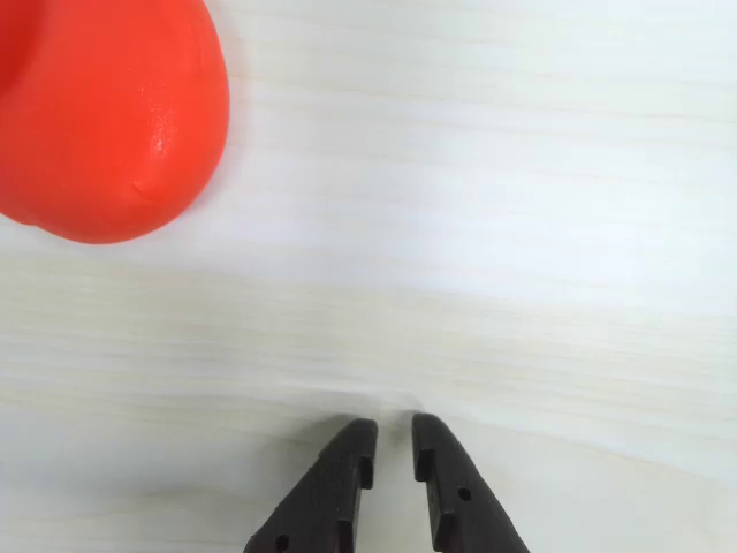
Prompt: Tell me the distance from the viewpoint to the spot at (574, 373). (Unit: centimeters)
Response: 12.1 cm

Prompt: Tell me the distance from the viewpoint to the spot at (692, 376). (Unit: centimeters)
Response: 11.9 cm

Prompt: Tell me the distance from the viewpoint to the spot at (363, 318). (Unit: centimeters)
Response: 12.4 cm

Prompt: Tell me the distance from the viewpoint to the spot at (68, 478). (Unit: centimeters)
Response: 13.1 cm

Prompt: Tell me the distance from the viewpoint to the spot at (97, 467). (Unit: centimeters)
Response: 13.1 cm

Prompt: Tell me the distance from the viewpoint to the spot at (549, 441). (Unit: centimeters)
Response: 12.4 cm

